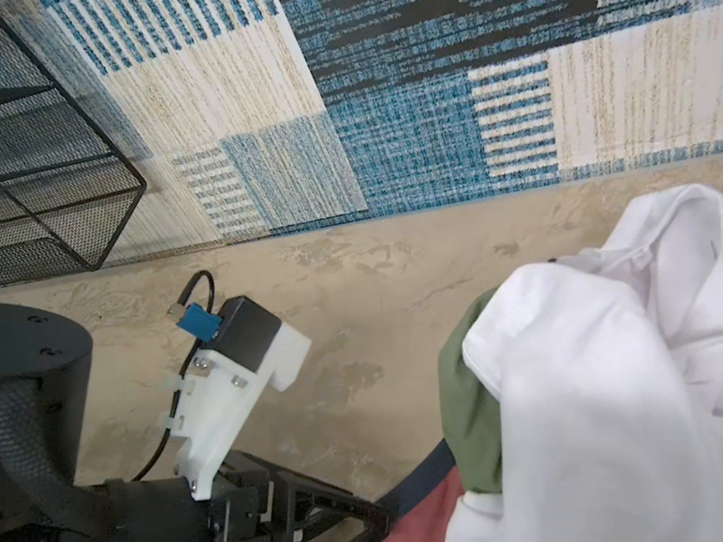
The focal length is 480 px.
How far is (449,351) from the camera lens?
0.251 meters

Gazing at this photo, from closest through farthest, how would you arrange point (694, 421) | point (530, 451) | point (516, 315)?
point (694, 421) < point (530, 451) < point (516, 315)

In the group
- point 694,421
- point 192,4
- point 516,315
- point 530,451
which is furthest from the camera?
point 192,4

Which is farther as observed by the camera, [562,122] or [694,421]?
[562,122]

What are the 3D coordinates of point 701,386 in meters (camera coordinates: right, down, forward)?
(0.141, 0.045, 0.179)

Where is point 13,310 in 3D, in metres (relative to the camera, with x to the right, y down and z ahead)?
(-0.132, 0.016, 0.207)

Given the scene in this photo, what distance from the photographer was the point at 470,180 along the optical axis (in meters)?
0.505

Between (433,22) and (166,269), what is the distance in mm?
406

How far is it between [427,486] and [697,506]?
6.71 inches

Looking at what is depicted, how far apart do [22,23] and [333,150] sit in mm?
296

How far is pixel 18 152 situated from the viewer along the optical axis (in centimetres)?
61.3

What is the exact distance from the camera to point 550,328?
19.6cm

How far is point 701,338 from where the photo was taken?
0.185m

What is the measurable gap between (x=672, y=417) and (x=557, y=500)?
0.183 feet

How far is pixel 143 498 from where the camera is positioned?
0.731ft

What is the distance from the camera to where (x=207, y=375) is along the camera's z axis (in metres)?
0.254

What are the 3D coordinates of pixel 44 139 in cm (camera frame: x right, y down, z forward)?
(-33.4, -12.9, 59.0)

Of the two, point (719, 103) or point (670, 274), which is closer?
point (670, 274)

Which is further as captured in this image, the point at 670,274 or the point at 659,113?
the point at 659,113

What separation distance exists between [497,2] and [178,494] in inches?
15.54

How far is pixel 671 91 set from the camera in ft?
1.314

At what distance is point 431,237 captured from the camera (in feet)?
1.536

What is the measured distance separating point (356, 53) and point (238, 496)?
1.206 feet
